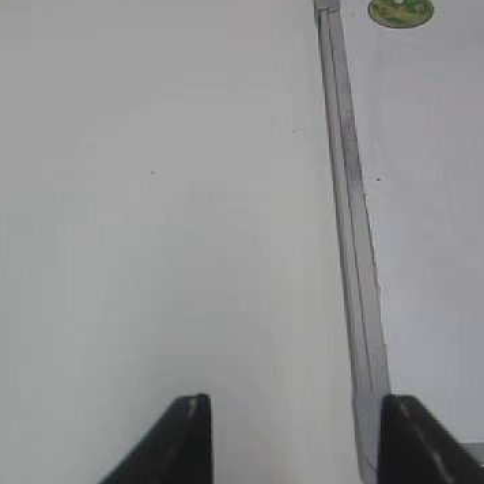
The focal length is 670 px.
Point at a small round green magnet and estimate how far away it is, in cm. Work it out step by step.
Position in the image: (399, 10)
Opposite edges: (369, 9), (433, 9)
Apparent size = 433 - 369 = 64 px
True size ~ 5.4 cm
Depth = focal length * true size / apparent size = 670 * 5.4 / 64 = 56.5 cm
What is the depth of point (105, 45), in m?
0.58
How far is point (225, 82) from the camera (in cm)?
54.0
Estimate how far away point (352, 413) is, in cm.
36.4
